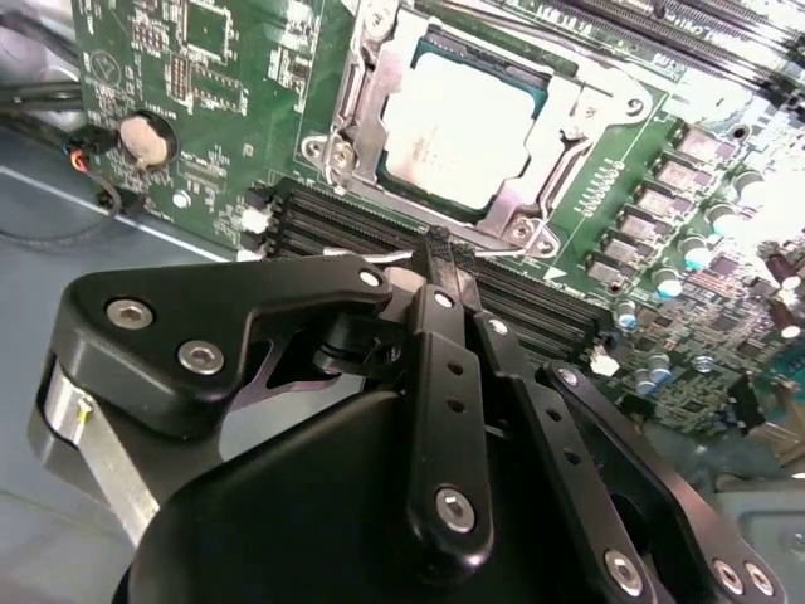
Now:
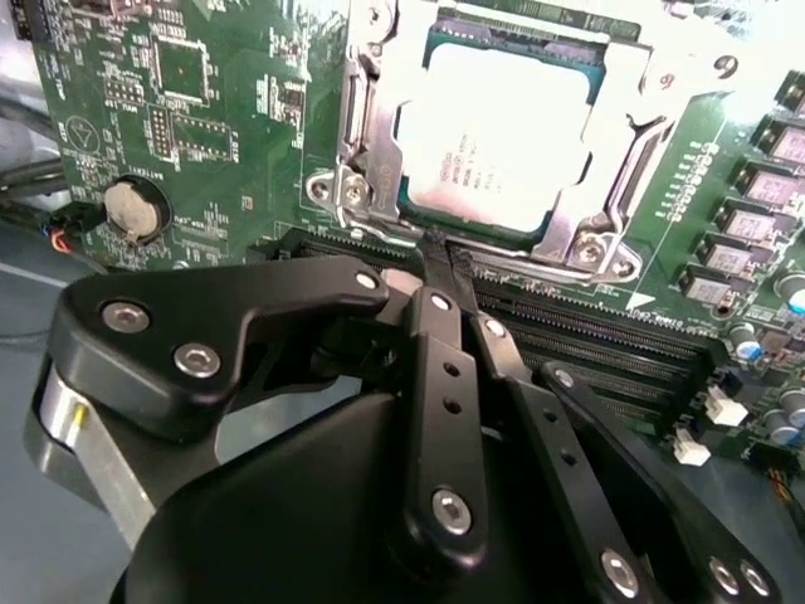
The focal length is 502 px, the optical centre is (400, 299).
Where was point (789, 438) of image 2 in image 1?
[647, 390]
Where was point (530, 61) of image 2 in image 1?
[492, 78]
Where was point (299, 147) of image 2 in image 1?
[300, 112]
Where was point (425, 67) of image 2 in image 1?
[412, 68]
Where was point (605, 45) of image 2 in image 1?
[550, 76]
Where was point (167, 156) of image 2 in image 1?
[182, 100]
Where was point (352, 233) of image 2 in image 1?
[335, 189]
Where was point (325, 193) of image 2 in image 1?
[316, 152]
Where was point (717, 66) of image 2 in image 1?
[629, 104]
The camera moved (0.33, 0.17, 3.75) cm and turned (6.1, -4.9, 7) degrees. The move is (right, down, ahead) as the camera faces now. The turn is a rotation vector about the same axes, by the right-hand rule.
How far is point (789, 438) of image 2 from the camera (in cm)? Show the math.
Same point in image 1: (647, 390)
Lens distortion: small
Without the rotation = (647, 390) rotated by (-6.1, 4.9, -7) degrees = (723, 416)
Disparity in x = 723 - 789 = -66 px
Pixels from centre = 723 - 400 = 323 px
Depth = (focal length * move right - pixels from centre * move ahead) / disparity = (502 * 0.33 - 323 * 3.75) / (-66) = (165.66 - 1211.25) / (-66) = -1045.59 / (-66) = 15.8 cm
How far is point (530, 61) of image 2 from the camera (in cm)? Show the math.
Same point in image 1: (492, 78)
Lens distortion: small
Without the rotation = (492, 78) rotated by (-6.1, 4.9, -7) degrees = (508, 124)
Disparity in y = 124 - 61 = 63 px
Pixels from centre = 124 - 299 = -175 px
Depth = (focal length * move down - pixels from centre * move ahead) / disparity = (502 * 0.17 - (-175) * 3.75) / 63 = (85.34 - (-656.25)) / 63 = 741.59 / 63 = 11.8 cm
